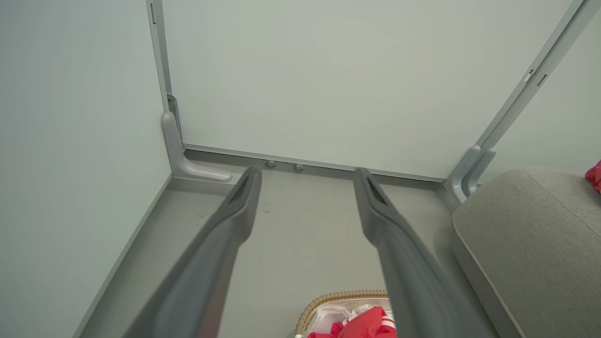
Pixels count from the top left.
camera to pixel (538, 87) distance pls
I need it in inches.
24.8
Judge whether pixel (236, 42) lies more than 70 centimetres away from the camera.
No
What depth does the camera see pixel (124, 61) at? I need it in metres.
0.349
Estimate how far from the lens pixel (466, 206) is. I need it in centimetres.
58.2
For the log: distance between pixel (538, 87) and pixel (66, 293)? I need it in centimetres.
114.2
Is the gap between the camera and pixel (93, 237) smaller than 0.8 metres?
Yes
